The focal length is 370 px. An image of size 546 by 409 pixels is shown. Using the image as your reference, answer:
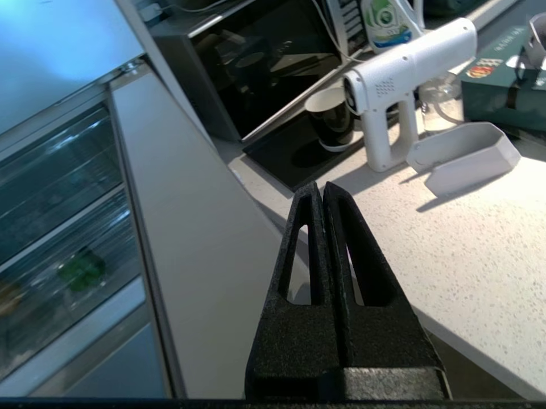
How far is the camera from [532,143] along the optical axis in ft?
1.98

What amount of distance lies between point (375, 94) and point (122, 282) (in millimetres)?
584

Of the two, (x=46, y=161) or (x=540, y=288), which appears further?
(x=46, y=161)

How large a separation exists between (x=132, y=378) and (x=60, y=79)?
0.57 metres

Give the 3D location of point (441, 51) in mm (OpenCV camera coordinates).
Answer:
(272, -248, 585)

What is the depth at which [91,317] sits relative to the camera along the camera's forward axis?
726 mm

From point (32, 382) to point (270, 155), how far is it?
639 millimetres

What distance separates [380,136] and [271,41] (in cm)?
43.3

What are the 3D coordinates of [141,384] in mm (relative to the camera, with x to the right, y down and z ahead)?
(-266, 367, 765)

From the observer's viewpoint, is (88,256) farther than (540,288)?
Yes

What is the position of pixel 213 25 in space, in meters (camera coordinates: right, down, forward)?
(-0.131, -0.397, 0.829)

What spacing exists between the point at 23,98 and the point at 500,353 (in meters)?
0.65

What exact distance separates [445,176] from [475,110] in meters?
0.20

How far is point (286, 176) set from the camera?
2.581 feet

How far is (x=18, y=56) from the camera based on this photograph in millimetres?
468

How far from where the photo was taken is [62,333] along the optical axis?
70.7 centimetres

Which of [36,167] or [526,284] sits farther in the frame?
[36,167]

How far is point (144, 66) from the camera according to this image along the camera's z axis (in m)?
0.56

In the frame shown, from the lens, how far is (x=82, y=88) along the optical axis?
1.708 feet

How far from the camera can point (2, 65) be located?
46.4 centimetres

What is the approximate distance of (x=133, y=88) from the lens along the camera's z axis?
511 millimetres
